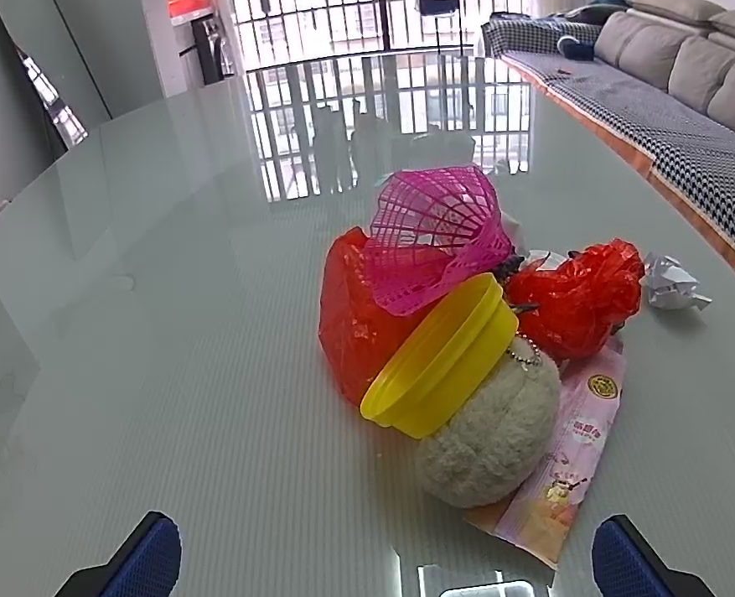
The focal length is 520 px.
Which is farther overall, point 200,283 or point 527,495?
point 200,283

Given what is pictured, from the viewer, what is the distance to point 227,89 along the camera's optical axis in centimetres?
95.6

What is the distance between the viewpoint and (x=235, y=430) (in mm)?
248

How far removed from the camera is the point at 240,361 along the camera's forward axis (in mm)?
289

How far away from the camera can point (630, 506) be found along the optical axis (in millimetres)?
185

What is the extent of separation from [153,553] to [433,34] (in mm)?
4021

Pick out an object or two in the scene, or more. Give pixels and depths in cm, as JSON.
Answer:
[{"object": "table", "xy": [51, 399], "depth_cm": 28.3}]

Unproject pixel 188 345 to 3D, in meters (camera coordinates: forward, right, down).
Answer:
(0.307, -0.112, 0.027)

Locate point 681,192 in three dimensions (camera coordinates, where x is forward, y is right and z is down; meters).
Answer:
(1.114, 0.786, -0.297)

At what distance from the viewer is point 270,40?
3.487m

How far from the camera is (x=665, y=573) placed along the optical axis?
72mm

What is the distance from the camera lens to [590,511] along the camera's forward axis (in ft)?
0.614

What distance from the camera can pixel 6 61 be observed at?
60.63 inches

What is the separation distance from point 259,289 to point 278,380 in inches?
3.64

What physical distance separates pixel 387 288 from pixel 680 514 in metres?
0.163

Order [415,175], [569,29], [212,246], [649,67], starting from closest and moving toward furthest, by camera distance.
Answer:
[415,175], [212,246], [649,67], [569,29]

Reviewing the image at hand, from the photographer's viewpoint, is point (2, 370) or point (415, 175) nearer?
point (415, 175)

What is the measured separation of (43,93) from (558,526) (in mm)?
2296
